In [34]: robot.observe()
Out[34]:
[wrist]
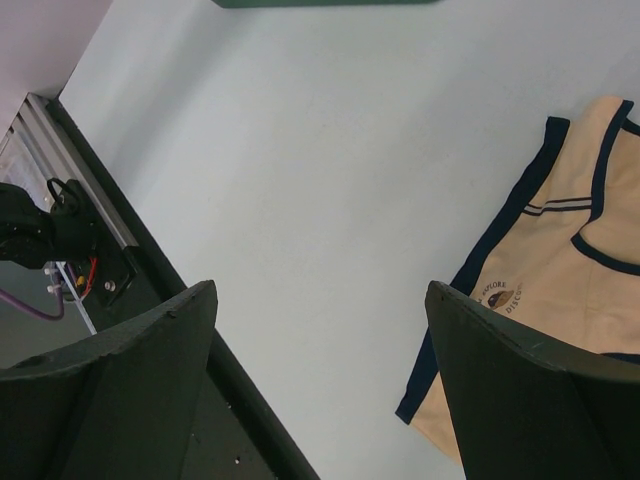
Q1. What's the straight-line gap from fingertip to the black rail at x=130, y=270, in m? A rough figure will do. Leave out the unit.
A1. 0.43

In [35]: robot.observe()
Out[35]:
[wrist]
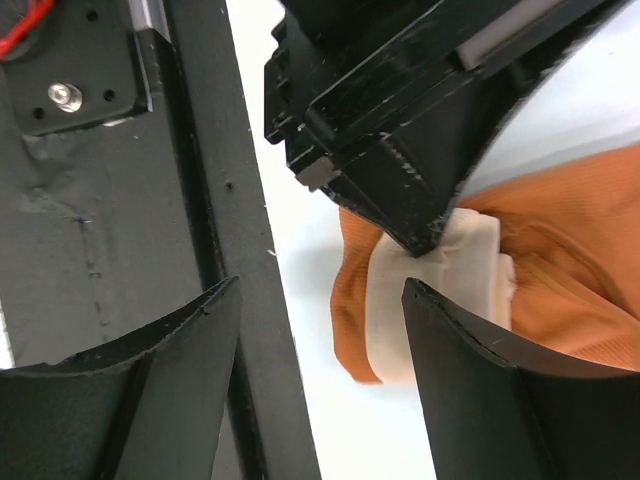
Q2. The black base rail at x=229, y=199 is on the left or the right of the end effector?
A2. left

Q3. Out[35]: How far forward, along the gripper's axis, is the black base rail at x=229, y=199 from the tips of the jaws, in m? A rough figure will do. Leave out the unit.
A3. 0.07

